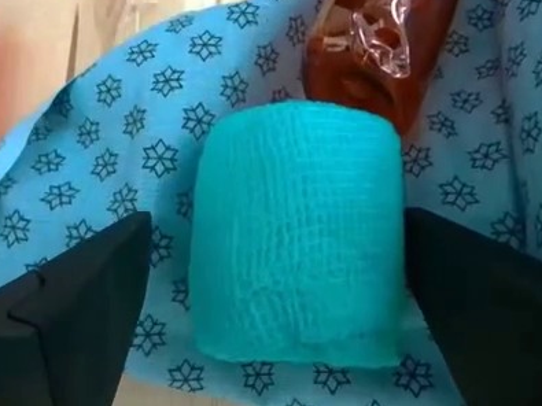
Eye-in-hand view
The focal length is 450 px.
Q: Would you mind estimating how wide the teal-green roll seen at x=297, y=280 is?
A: Around 4.6 cm.
